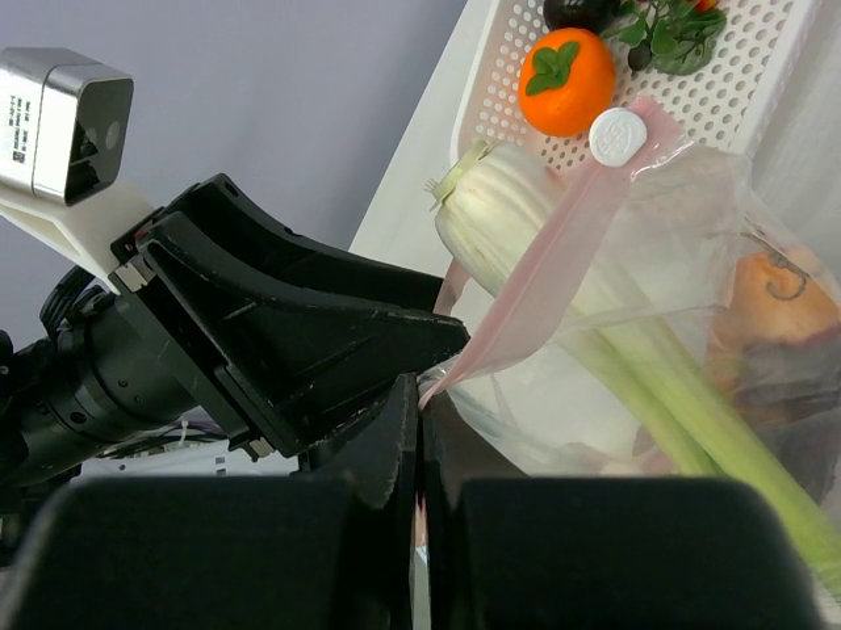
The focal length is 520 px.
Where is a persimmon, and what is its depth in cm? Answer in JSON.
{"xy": [568, 82], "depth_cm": 40.3}
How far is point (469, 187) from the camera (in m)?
0.196
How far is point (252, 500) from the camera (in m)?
0.033
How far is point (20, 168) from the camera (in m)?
0.162
